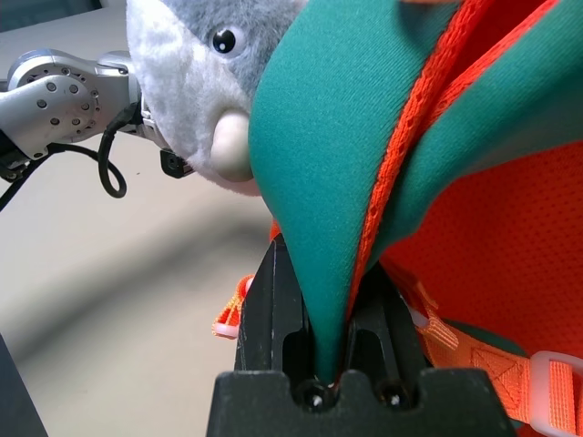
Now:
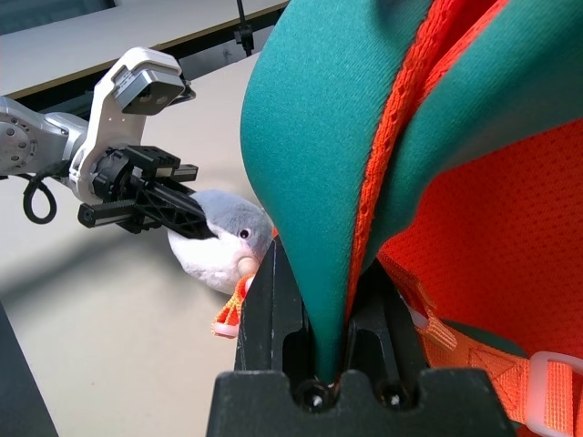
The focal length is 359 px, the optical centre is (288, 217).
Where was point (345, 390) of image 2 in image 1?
on the gripper
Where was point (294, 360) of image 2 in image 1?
on the gripper
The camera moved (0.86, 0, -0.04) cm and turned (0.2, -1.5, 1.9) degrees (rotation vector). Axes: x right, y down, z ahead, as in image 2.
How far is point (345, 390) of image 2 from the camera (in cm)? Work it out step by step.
Match in image 1: it moves with the camera, so can't triangulate
Depth by eye ≈ 6.4 cm
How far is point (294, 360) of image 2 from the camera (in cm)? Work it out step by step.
Match in image 1: it moves with the camera, so can't triangulate
Depth by eye ≈ 8.2 cm
